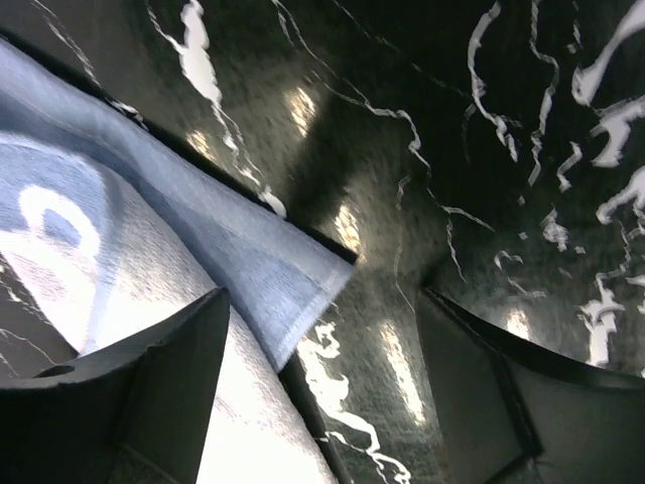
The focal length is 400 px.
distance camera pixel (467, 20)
Roughly 9.9 cm from the viewpoint.
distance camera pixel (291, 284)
Roughly 16.2 cm from the viewpoint.
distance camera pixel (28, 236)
Roughly 17.4 cm from the viewpoint.
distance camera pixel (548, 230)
Roughly 12.3 cm from the viewpoint.
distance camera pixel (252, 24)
Roughly 11.3 cm from the viewpoint.
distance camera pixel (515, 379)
Roughly 7.3 cm from the viewpoint.
